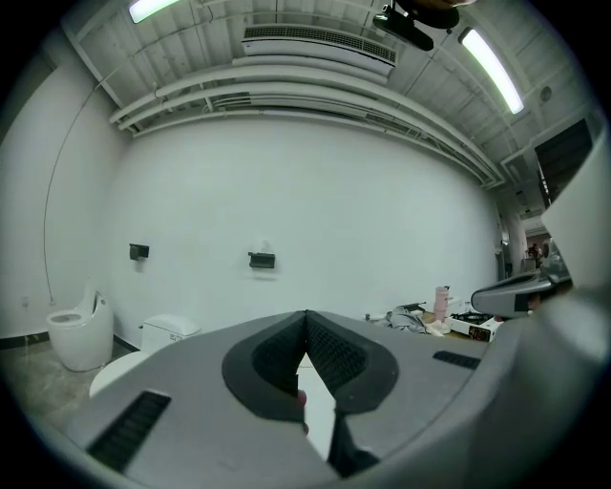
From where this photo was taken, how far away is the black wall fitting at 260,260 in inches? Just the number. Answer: 38.7
